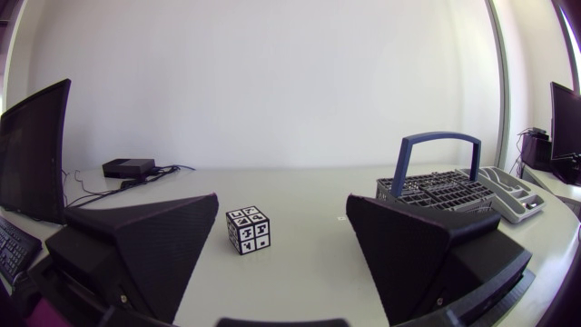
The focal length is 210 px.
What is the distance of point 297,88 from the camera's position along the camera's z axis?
757 millimetres

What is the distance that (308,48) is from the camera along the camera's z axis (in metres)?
0.72

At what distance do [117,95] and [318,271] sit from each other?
3.481 feet

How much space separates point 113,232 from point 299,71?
78.0 centimetres

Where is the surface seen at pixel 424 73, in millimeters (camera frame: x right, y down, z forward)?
(661, -348, 742)

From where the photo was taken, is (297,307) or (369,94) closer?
(297,307)

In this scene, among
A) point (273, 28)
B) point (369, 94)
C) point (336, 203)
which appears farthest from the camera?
point (369, 94)

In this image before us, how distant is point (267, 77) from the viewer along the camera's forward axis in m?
0.75

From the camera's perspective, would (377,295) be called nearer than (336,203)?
Yes

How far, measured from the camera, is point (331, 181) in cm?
67.2

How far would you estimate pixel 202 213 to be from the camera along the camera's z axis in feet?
0.30

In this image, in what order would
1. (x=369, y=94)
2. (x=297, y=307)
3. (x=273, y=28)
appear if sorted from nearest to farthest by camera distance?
(x=297, y=307), (x=273, y=28), (x=369, y=94)

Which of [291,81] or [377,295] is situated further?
[291,81]

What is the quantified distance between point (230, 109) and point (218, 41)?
0.28m

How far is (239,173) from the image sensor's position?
29.83 inches

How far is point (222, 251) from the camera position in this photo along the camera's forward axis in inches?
12.90

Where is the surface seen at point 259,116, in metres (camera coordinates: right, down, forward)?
(-0.086, -0.120, 0.776)

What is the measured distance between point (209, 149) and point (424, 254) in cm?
82.4

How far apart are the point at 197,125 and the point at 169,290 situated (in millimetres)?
791

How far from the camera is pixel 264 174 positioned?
0.74 meters

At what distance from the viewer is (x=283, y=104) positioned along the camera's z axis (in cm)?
76.9

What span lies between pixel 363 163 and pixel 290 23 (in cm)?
64.5

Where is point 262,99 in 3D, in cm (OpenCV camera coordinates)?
(-7.2, -18.4, 76.3)
